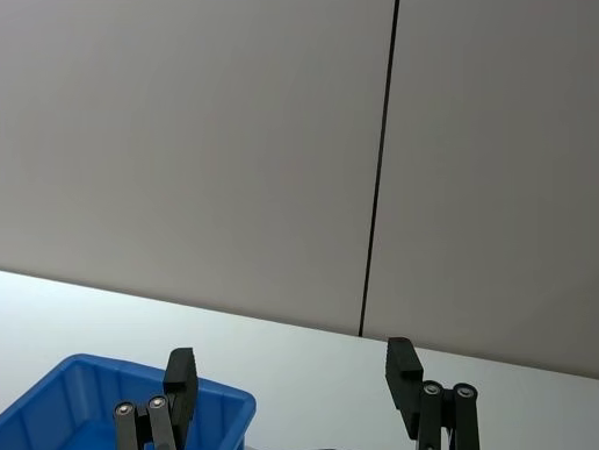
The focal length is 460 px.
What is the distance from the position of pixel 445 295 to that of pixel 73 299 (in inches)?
18.74

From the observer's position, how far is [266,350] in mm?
527

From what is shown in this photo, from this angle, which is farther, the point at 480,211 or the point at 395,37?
the point at 480,211

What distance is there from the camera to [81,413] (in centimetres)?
39.8

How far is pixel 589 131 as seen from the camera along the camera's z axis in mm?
442

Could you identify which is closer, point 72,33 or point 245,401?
point 245,401

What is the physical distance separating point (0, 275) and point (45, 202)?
0.133 m

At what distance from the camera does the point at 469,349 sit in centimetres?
54.5

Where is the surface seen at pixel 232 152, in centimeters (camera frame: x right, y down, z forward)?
(-7.9, -8.4, 53.7)

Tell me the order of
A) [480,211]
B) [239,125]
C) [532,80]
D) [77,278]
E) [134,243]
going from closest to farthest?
[532,80] → [480,211] → [239,125] → [134,243] → [77,278]

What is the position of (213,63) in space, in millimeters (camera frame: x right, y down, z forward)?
(-96, -179, 509)

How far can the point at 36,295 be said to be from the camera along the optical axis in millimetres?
599

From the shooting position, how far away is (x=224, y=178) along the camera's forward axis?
54.9cm

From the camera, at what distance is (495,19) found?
43.3 centimetres

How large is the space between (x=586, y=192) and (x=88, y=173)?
575 mm

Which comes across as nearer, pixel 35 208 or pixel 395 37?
pixel 395 37

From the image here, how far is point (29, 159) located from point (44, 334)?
0.787ft

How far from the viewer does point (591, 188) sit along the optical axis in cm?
45.7

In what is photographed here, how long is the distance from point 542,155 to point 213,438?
406mm

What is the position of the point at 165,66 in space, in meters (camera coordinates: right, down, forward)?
(-0.154, -0.181, 0.523)

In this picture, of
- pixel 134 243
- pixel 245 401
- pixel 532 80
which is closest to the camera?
pixel 245 401

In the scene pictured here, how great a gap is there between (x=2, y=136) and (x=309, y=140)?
42.2cm

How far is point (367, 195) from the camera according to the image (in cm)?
51.6
